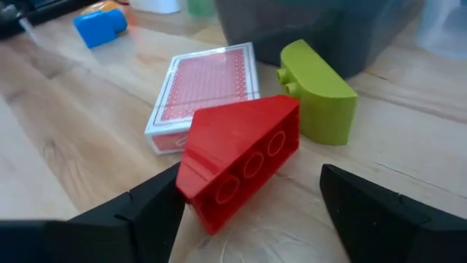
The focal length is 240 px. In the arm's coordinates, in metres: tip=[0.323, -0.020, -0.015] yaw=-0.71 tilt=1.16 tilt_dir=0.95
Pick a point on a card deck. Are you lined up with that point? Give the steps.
Card deck: pixel (205, 93)
Spot straight below the gripper: (256, 172)
Gap right in the picture ≈ -0.024 m
Gap up in the picture ≈ 0.048 m
Picture right, in the arm's axes = (cos(yaw), sin(yaw)) = (cos(-0.71), sin(-0.71)) = (0.758, -0.652)
Picture up, in the arm's axes = (-sin(yaw), cos(yaw)) = (0.652, 0.758)
Move = gap right · picture right + gap up · picture up = -0.024 · (0.758, -0.652) + 0.048 · (0.652, 0.758) = (0.013, 0.052) m
Goal = tip + move = (0.323, -0.020) + (0.013, 0.052) = (0.336, 0.032) m
Length of the move = √(0.013² + 0.052²) = 0.054 m
Lined up (within 0.02 m)? 0.054 ≥ 0.02, so no
